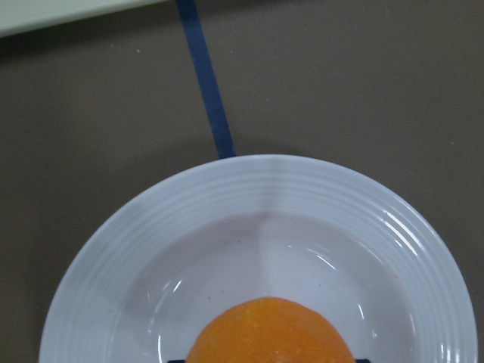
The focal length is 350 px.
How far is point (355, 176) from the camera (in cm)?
18.1
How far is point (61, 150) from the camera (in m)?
0.200
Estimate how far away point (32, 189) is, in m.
0.200
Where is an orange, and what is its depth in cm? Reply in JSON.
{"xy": [265, 329], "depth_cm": 13.9}
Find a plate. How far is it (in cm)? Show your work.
Position in the image: (232, 231)
Opposite edges: (75, 259), (452, 259)
Size in the image = 452 - 75 = 377 px
True size ≈ 19.7 cm
Distance from the camera = focal length · true size / size in the image = 350 · 19.7 / 377 = 18.3 cm
